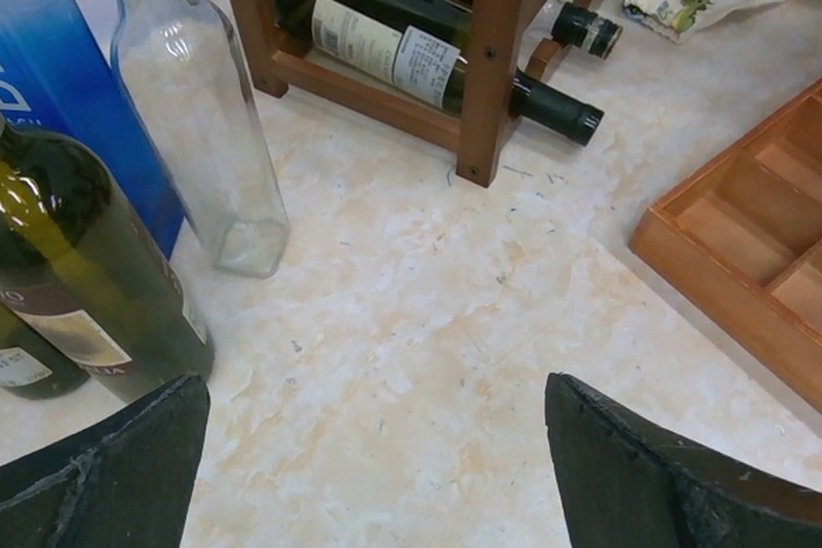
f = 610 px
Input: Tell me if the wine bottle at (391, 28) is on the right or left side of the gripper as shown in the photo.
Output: right
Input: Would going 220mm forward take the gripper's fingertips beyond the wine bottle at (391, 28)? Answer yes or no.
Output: no
